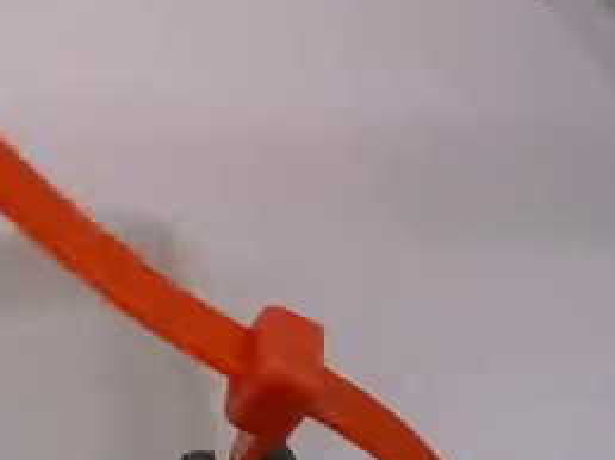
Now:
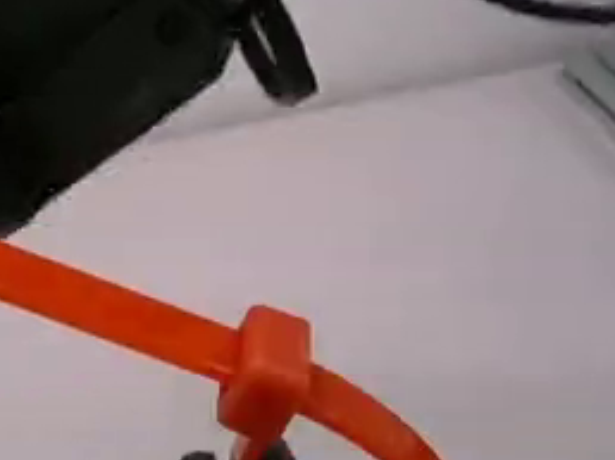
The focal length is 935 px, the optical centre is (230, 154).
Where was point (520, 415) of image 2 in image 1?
[382, 163]
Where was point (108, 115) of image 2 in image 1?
moved
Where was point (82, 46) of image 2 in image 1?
moved
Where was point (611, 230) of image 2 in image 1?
out of view
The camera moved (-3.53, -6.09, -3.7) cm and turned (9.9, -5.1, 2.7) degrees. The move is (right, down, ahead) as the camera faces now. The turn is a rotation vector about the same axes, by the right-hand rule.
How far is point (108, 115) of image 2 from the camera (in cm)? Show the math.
Match in image 1: it moved, so can't triangulate
Depth by eye ≈ 17.8 cm
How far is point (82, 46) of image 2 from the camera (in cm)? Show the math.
Match in image 1: it moved, so can't triangulate
Depth by eye ≈ 17.9 cm
